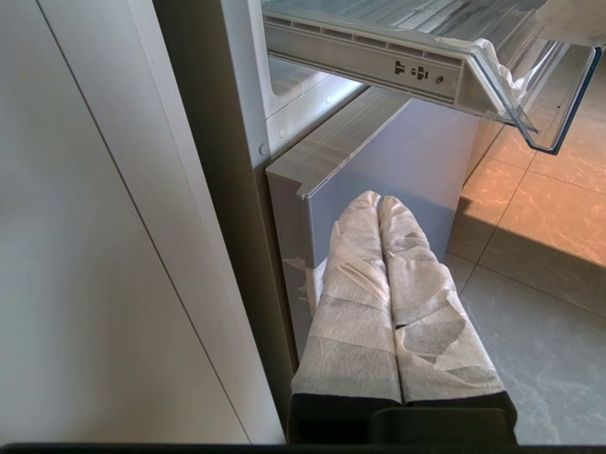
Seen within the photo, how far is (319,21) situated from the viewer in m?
0.338

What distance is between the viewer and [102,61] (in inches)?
10.25

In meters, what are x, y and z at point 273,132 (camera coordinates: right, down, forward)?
(-0.028, -0.089, 0.396)

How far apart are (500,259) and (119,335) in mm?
1229

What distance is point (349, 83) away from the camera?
18.89 inches

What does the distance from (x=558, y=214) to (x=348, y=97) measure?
1.281 metres

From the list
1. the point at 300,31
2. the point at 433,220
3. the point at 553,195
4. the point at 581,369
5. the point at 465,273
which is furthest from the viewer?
the point at 553,195

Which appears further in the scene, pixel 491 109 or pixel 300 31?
pixel 300 31

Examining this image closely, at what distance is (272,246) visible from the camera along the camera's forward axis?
453mm

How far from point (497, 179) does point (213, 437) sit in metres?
1.422

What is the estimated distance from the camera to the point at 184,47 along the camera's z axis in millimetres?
322

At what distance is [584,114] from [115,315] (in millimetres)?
2216

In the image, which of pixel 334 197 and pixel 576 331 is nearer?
pixel 334 197

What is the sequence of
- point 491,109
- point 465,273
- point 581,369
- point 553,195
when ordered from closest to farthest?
1. point 491,109
2. point 581,369
3. point 465,273
4. point 553,195

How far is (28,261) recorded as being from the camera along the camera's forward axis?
270 millimetres

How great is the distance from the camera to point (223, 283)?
0.458 metres

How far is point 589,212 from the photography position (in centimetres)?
141.5

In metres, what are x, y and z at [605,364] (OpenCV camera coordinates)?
(0.803, 0.366, 1.019)

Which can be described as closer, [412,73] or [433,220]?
[412,73]

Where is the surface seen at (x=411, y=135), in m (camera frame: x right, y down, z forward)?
(0.139, -0.117, 0.521)

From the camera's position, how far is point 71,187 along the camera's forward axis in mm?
274

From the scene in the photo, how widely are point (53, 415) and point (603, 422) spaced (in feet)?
3.719

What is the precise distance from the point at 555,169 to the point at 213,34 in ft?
5.555
